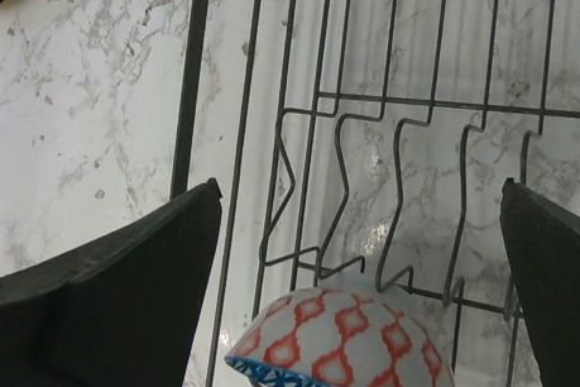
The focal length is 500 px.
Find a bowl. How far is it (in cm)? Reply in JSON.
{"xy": [344, 352], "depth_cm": 19.8}
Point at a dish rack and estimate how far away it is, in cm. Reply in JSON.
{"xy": [526, 1], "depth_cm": 29.0}
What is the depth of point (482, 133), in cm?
29.5
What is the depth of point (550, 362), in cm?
11.0
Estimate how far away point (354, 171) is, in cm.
32.4
